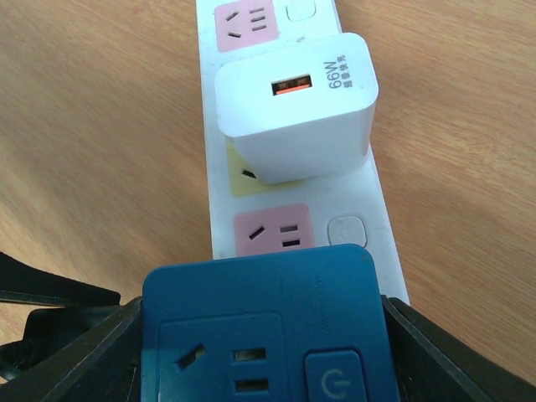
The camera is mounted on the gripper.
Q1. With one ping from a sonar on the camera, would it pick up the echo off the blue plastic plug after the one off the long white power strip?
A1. No

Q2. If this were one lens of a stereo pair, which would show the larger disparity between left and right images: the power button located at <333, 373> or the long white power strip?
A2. The power button

